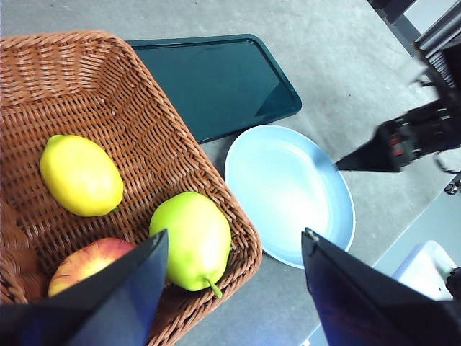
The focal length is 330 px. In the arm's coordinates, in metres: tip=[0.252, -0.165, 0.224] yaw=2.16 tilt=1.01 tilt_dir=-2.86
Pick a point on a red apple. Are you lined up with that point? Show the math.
Red apple: pixel (86, 265)
Spot straight below the gripper: (134, 331)
Gap right in the image: about -0.050 m
Gap up in the image: about 0.028 m
Image right, in the arm's axes = (cos(yaw), sin(yaw)) = (cos(2.16), sin(2.16)) = (-0.556, 0.831)
Image up, in the arm's axes = (-sin(yaw), cos(yaw)) = (-0.831, -0.556)
Move = gap right * image right + gap up * image up = -0.050 * (-0.556, 0.831) + 0.028 * (-0.831, -0.556) = (0.005, -0.057) m
Goal = tip + move = (0.252, -0.165) + (0.005, -0.057) = (0.257, -0.222) m
Length of the move = sqrt(0.005^2 + (-0.057)^2) = 0.057 m
Lined up (within 0.02 m)? 0.057 >= 0.02, so no
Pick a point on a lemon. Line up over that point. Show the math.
Lemon: pixel (80, 175)
Spot straight below the gripper: (134, 331)
Gap right in the image: about -0.071 m
Gap up in the image: about 0.101 m
Image right, in the arm's axes = (cos(yaw), sin(yaw)) = (cos(2.16), sin(2.16)) = (-0.556, 0.831)
Image up, in the arm's axes = (-sin(yaw), cos(yaw)) = (-0.831, -0.556)
Move = gap right * image right + gap up * image up = -0.071 * (-0.556, 0.831) + 0.101 * (-0.831, -0.556) = (-0.044, -0.115) m
Goal = tip + move = (0.252, -0.165) + (-0.044, -0.115) = (0.208, -0.280) m
Length of the move = sqrt((-0.044)^2 + (-0.115)^2) = 0.123 m
Lined up already (within 0.02 m)? 0.123 >= 0.02, so no
